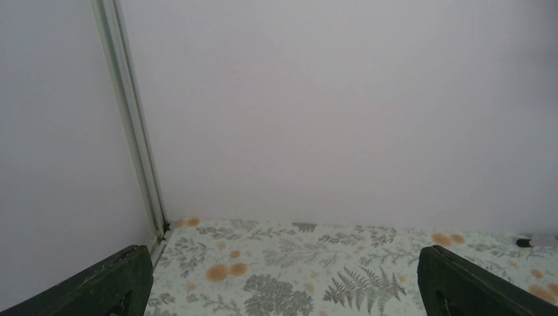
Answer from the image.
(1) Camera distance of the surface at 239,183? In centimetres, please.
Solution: Approximately 62.7 cm
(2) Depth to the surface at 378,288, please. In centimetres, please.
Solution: Approximately 52.8 cm
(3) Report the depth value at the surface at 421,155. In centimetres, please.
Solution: Approximately 57.1 cm
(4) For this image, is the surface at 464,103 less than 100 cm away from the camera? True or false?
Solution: True
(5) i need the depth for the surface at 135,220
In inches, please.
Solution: Approximately 22.8 in
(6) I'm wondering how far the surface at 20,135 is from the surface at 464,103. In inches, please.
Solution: Approximately 26.2 in
